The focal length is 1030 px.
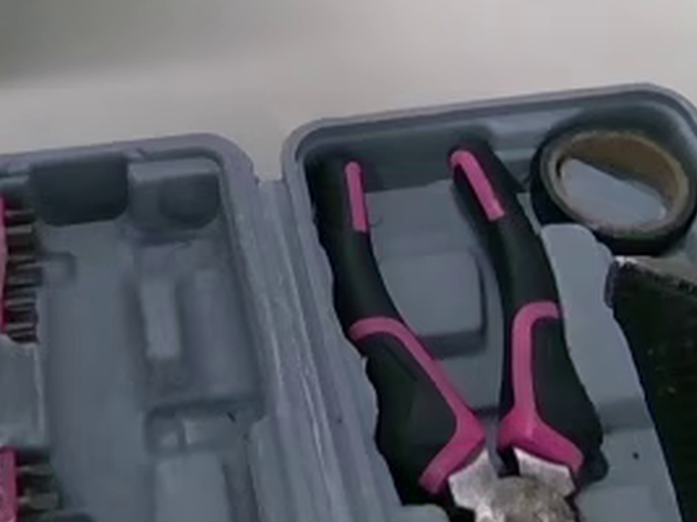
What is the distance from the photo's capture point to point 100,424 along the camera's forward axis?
24.1cm

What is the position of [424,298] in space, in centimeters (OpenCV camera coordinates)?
(1.9, 1.0, 27.2)

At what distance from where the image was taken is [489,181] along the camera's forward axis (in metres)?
0.286

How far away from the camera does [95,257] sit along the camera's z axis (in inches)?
10.69

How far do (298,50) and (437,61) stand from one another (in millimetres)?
45

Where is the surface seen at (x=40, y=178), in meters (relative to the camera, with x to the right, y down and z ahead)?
(-0.084, -0.022, 0.270)

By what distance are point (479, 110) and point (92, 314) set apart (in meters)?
0.123

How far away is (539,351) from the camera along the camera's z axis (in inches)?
9.92

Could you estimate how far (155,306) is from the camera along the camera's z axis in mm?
264

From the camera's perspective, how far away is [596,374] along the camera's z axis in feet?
0.830

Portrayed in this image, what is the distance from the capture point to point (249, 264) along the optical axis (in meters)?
0.262

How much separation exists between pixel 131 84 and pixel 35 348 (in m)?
0.111

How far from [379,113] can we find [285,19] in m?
0.068

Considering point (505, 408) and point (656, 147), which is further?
point (656, 147)

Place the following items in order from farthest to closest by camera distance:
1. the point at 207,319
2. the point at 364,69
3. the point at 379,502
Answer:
the point at 364,69 → the point at 207,319 → the point at 379,502

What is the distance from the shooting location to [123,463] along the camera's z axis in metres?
0.237

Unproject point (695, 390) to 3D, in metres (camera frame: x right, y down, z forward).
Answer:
(0.029, 0.011, 0.094)

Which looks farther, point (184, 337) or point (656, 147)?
point (656, 147)

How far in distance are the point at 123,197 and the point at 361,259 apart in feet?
0.230

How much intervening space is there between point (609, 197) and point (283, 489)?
5.05 inches

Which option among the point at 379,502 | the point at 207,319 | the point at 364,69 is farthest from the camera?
the point at 364,69

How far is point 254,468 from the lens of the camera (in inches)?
9.27

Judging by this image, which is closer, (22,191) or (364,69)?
(22,191)
